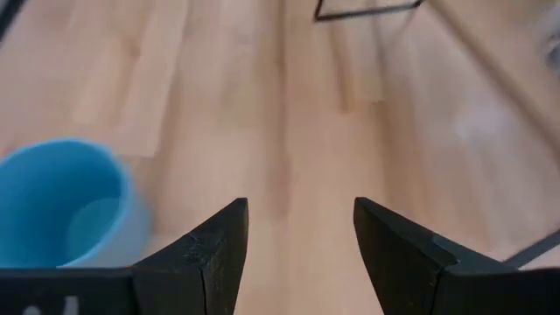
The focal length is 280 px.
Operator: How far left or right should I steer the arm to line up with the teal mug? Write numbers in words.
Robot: Seven inches to the left.
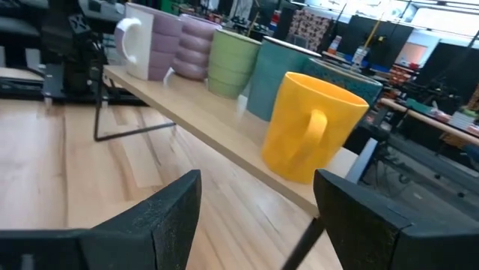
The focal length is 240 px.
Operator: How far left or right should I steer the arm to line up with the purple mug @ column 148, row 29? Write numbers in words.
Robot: Five inches to the left.
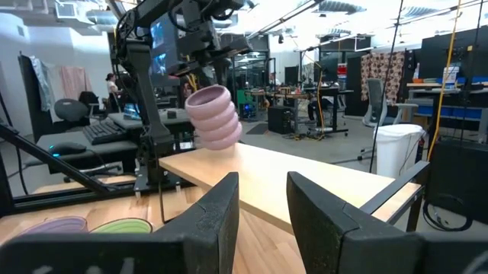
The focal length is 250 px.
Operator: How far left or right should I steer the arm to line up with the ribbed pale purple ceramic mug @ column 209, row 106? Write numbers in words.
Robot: Three inches to the left.
